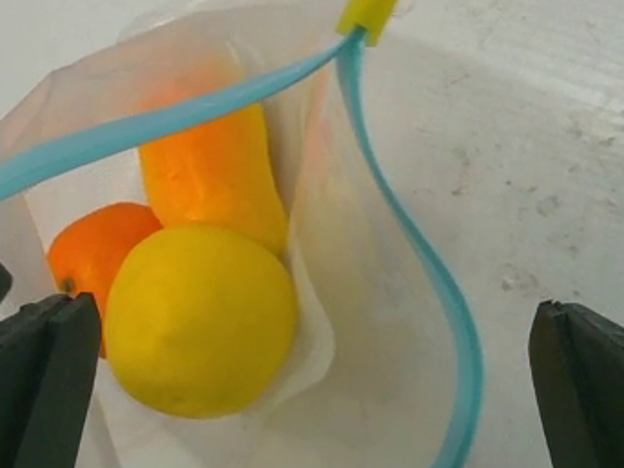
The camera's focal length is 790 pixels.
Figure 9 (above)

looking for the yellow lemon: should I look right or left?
left
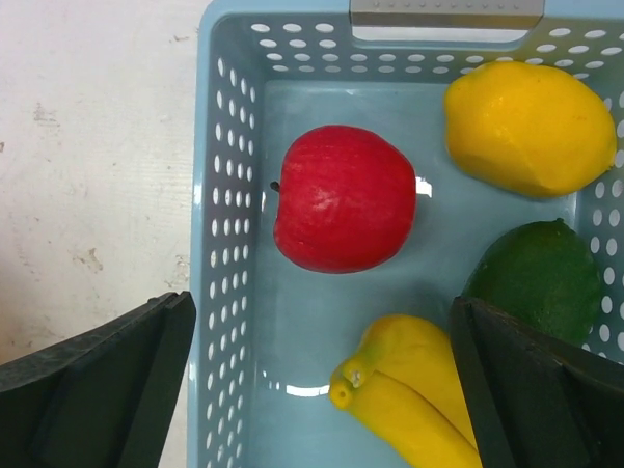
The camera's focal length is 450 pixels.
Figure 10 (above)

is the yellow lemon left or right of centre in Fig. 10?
right
